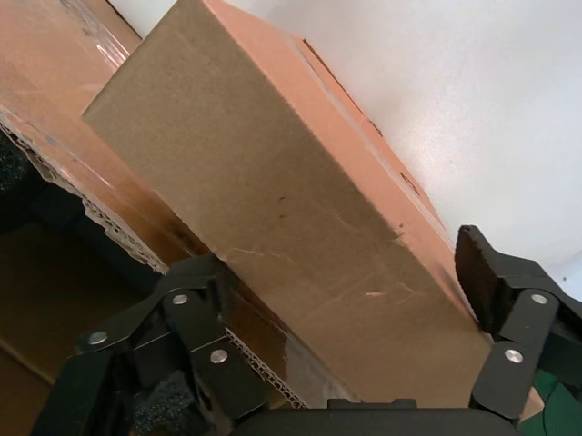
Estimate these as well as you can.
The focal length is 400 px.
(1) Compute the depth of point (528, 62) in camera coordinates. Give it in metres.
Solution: about 0.292 m
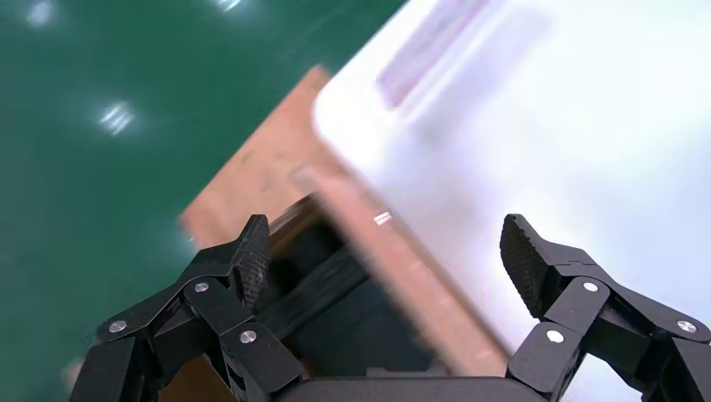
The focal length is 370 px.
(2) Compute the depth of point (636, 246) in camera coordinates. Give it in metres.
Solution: about 0.369 m
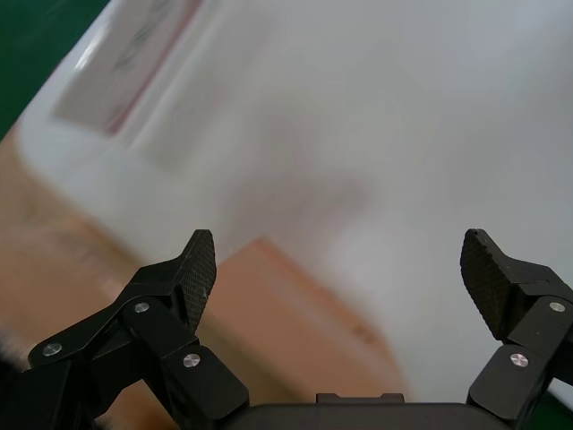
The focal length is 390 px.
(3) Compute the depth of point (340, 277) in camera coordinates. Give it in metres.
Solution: about 0.401 m
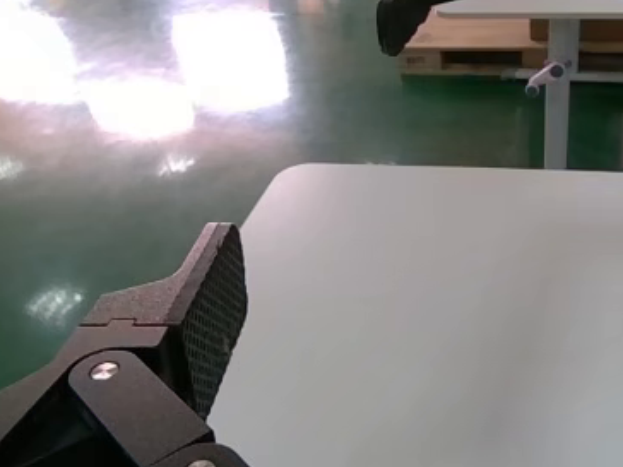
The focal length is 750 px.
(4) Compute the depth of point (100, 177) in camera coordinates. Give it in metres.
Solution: about 2.514 m
